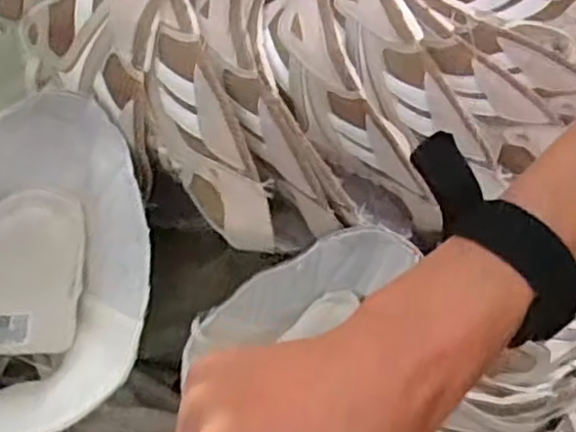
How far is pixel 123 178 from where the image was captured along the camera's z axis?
564 mm

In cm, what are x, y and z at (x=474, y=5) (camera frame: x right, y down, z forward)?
(13.8, -15.7, 52.4)

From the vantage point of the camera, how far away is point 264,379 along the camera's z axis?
0.824 ft

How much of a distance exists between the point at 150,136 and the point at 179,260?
15.1 cm

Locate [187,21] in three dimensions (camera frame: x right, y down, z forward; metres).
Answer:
(-0.072, -0.140, 0.532)

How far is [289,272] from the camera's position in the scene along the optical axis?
571 millimetres

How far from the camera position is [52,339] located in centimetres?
61.4

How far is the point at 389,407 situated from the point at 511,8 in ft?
1.23

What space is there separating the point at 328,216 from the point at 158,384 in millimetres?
278

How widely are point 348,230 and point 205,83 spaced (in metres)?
0.15

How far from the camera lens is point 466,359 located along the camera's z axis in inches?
9.90

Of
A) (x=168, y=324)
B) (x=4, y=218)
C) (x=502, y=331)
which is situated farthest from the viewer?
(x=168, y=324)

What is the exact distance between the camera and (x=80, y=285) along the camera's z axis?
0.61 metres

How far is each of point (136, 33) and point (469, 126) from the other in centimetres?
24.7

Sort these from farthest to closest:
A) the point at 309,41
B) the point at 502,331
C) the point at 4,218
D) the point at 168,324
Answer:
the point at 168,324 > the point at 4,218 > the point at 309,41 > the point at 502,331

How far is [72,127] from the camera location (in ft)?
1.79

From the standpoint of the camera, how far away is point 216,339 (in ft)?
2.02

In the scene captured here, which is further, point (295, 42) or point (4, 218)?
point (4, 218)

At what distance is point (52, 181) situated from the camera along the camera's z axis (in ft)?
1.86

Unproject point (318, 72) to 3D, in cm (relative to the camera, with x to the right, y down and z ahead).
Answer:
(2.1, -10.1, 51.2)

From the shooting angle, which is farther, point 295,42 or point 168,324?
point 168,324

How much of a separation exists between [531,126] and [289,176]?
7.49 inches

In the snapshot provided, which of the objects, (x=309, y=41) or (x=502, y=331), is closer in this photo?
(x=502, y=331)
